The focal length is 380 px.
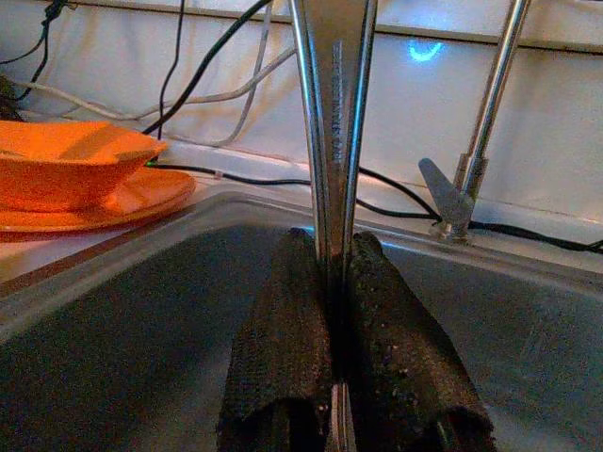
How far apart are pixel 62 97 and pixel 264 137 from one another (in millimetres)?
316

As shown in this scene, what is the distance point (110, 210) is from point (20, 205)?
64mm

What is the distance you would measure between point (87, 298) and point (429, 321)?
23.5cm

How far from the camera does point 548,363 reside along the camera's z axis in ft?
1.117

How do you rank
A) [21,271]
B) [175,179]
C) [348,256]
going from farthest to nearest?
1. [175,179]
2. [21,271]
3. [348,256]

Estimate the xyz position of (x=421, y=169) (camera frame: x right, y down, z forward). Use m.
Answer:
(0.115, -0.049, 0.353)

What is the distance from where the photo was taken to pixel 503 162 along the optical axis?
405mm

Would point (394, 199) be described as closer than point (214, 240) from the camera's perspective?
No

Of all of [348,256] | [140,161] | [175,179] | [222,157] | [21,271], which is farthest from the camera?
[222,157]

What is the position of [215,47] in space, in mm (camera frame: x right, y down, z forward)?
(-84, -178, 389)

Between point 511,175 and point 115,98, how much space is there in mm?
512

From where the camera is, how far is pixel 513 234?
408mm

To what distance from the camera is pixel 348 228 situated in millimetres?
82

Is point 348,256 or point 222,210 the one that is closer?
point 348,256

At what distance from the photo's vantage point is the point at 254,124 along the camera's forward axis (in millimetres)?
473

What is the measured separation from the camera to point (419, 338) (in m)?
0.061

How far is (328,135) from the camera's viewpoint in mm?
81

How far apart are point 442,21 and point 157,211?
12.68 inches

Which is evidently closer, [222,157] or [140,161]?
[140,161]

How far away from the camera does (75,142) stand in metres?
0.405

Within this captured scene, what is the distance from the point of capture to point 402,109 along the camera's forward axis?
40.9 centimetres

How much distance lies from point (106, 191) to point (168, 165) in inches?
7.43

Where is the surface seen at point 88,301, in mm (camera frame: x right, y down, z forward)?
(-132, 51, 239)
